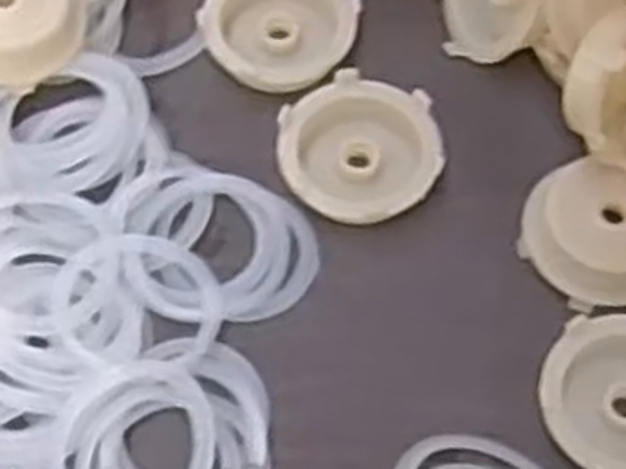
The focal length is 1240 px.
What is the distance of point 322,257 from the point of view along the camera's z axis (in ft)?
1.365

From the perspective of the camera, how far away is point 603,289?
40.5cm

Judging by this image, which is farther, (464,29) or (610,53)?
(464,29)

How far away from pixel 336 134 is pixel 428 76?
0.151 ft

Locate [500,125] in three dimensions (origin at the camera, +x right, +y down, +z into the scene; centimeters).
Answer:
(6.6, -3.8, 43.7)

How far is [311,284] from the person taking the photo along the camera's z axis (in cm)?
41.2

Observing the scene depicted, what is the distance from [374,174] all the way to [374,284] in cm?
4.0

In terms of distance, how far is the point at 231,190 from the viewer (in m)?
0.424

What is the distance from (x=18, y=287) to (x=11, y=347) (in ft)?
0.074

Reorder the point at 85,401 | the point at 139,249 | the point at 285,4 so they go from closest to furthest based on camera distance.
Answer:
the point at 85,401 → the point at 139,249 → the point at 285,4

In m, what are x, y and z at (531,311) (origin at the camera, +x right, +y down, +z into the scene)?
(0.072, 0.025, 0.407)

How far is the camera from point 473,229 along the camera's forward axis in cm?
42.1

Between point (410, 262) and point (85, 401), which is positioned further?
point (410, 262)

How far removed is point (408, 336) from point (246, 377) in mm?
57

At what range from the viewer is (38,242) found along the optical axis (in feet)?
1.333

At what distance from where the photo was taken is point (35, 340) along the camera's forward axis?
397 millimetres

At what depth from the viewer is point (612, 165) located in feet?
1.347

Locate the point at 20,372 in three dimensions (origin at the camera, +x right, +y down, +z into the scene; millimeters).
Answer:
(-91, 43, 386)

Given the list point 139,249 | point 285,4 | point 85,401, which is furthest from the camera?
point 285,4

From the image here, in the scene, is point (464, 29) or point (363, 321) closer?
point (363, 321)

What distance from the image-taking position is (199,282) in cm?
40.7

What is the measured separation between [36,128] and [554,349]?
0.645 feet

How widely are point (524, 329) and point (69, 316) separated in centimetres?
14.7
